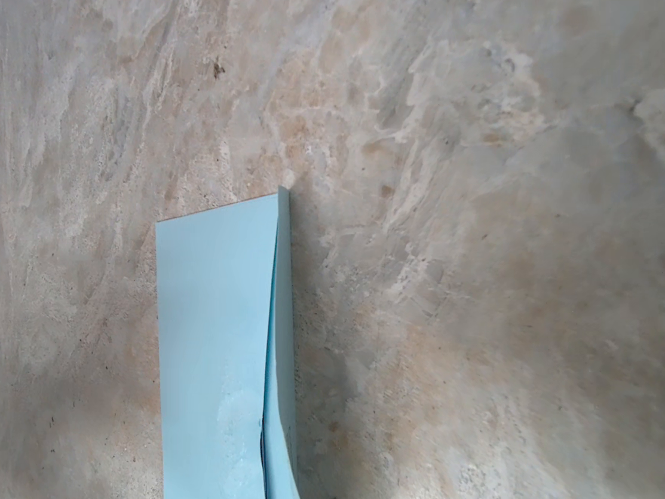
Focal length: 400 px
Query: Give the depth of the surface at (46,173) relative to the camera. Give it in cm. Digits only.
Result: 35.9
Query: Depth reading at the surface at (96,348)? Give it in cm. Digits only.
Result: 29.3
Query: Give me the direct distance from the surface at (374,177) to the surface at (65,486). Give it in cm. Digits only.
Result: 36.5
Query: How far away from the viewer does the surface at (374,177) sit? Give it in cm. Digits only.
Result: 16.4
